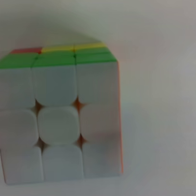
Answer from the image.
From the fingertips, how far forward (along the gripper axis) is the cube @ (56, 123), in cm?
1.6 cm.
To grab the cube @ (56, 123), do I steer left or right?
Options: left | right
left
